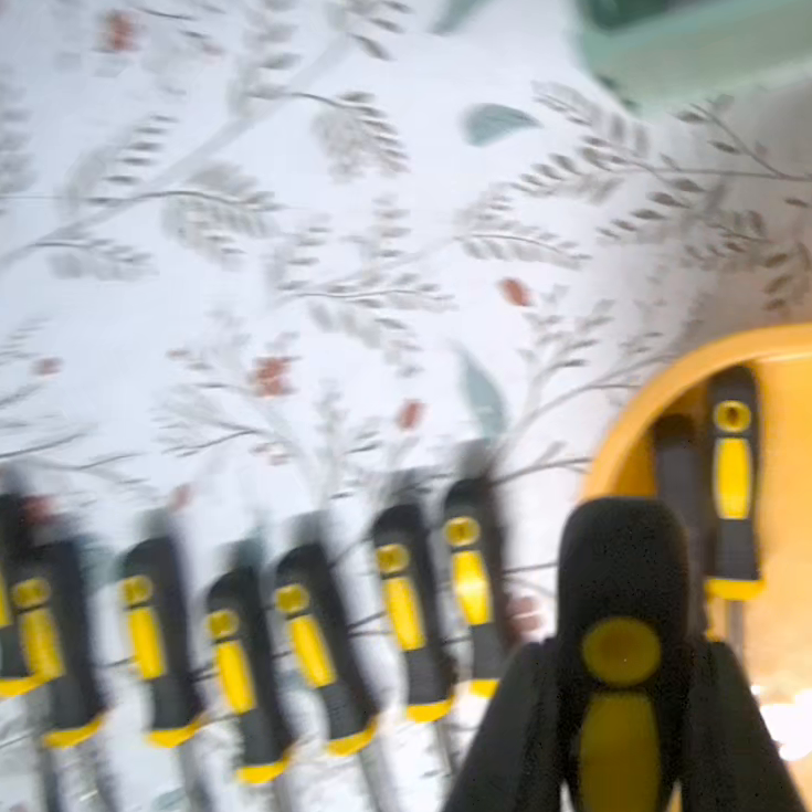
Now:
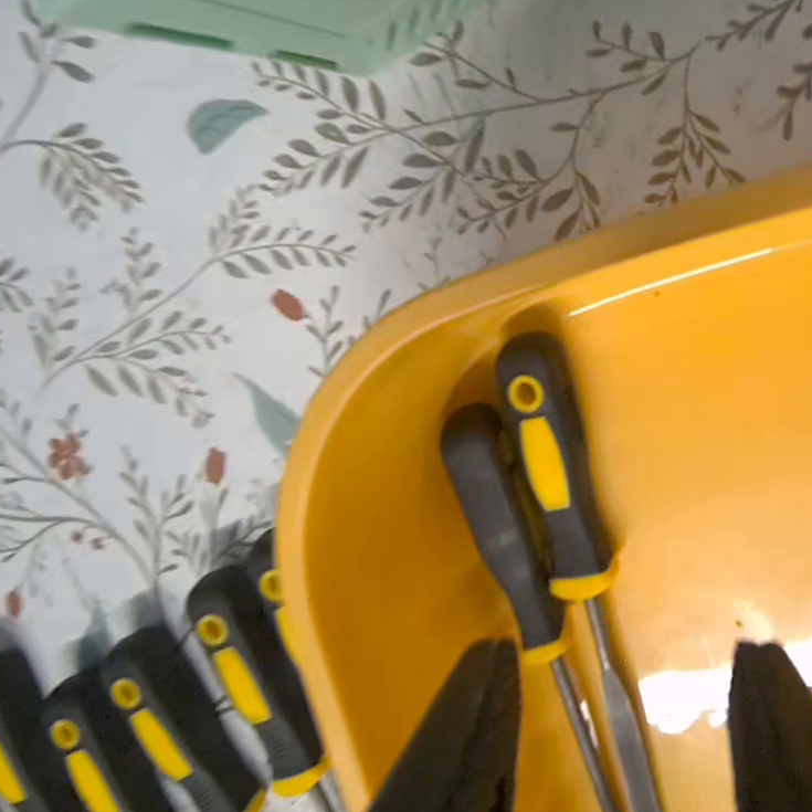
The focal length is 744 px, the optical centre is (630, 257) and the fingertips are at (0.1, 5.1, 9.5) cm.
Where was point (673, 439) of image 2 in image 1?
out of view
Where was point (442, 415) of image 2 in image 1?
[657, 419]
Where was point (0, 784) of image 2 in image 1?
[142, 657]
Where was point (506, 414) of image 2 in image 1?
[705, 429]
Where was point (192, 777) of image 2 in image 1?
[331, 686]
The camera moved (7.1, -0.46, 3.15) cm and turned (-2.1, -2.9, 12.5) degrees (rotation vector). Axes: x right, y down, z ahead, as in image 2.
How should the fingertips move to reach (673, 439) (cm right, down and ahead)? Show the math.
In image 1: out of view, so can't triangulate
Estimated depth ≈ 18.6 cm
Right of the camera ≈ 1.1 cm
Down from the camera ≈ 4.2 cm
From the fingertips = (right, down, depth) − fingertips = (1.1, 4.2, 18.6) − (0.1, 5.1, 9.5) = (1.0, -0.9, 9.1) cm
Between the fingers? no
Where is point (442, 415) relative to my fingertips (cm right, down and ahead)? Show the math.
In image 1: (657, 419)
Lens distortion: small
Without the rotation = (657, 419) rotated by (2.1, 2.9, -12.5) degrees = (726, 378)
Shift in x = 726 − 442 = 284 px
Pixels from centre = 726 − 630 = 96 px
Depth = (focal length × move right − pixels from centre × move ahead) ÷ shift = (744 × 7.1 − 96 × 3.15) ÷ 284 = (5282.4 − 302.4) ÷ 284 = 4980 ÷ 284 = 17.5 cm
Right of the camera ≈ -4.4 cm
Down from the camera ≈ 3.5 cm
From the fingertips = (right, down, depth) − fingertips = (-4.4, 3.5, 17.5) − (0.1, 5.1, 9.5) = (-4.5, -1.6, 8.0) cm
Between the fingers? no
